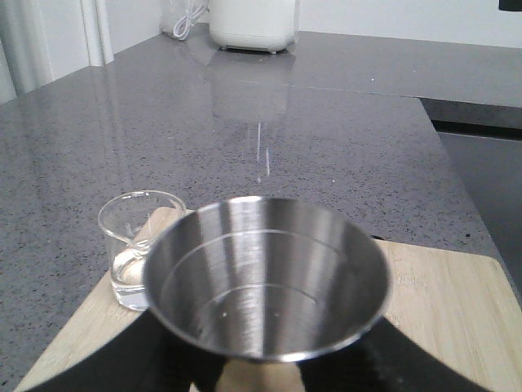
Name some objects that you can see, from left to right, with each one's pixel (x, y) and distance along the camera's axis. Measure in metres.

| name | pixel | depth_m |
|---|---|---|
| white kitchen appliance | [271, 26] | 0.898 |
| wooden cutting board | [462, 309] | 0.264 |

